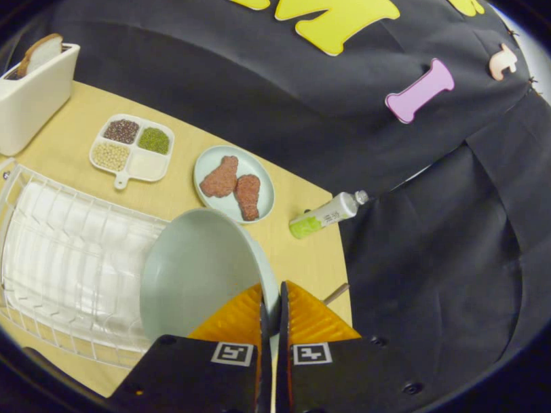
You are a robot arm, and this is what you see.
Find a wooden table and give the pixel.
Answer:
column 161, row 196
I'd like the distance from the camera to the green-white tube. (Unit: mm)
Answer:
I'd estimate 464mm.
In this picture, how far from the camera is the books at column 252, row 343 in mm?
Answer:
I can't find the books in this picture.
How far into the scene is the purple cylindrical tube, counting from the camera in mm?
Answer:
The camera can't see the purple cylindrical tube from here.
